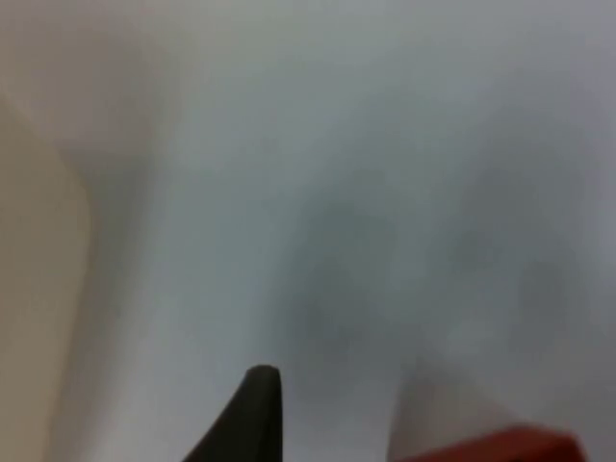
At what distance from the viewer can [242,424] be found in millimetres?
89

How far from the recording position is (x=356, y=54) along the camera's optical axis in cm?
24.4

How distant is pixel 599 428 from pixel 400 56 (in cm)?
15.7

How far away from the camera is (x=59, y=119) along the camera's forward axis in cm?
24.7

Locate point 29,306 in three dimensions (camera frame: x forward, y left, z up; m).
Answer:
(0.223, 0.104, -0.022)

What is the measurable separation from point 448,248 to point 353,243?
1.36 inches

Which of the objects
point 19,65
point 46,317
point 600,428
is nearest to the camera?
point 600,428

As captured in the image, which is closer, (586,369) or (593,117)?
(586,369)

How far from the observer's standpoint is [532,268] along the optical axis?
212mm

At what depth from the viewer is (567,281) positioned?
0.688ft

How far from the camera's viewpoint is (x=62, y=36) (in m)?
0.259

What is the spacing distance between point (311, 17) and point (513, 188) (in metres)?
0.111

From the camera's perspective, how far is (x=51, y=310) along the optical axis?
22.2cm

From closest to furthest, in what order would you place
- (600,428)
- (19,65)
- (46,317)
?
(600,428) < (46,317) < (19,65)

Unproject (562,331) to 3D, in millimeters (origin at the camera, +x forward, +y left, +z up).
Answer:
(205, -88, -29)

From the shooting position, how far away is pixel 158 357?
0.213 metres

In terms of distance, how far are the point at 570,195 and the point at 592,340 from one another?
0.053 m

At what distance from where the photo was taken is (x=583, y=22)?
0.787ft

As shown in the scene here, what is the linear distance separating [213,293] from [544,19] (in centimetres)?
17.3

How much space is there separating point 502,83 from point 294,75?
0.275ft

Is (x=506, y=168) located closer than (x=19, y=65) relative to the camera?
Yes

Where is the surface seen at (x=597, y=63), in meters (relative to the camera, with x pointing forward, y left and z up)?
(0.234, -0.115, 0.073)

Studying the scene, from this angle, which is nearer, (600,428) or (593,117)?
(600,428)
